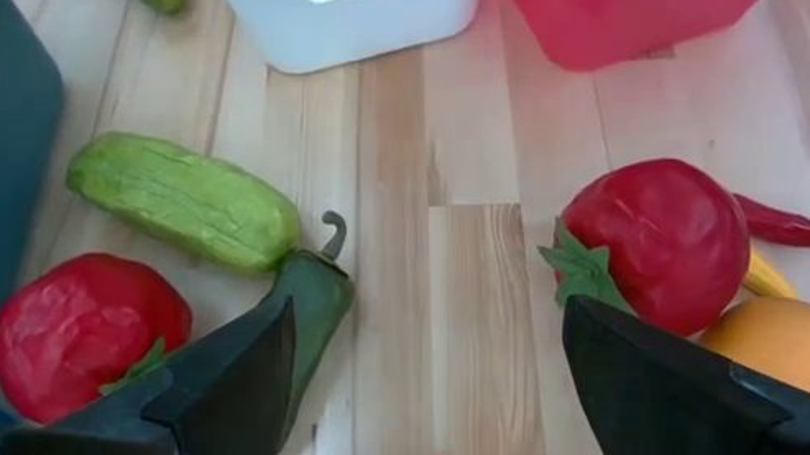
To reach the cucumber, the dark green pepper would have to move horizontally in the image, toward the left.
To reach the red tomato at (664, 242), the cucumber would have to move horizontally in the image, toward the right.
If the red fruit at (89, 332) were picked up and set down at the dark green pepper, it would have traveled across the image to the right.
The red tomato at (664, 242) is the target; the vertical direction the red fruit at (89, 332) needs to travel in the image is up.
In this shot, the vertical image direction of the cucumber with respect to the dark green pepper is up.
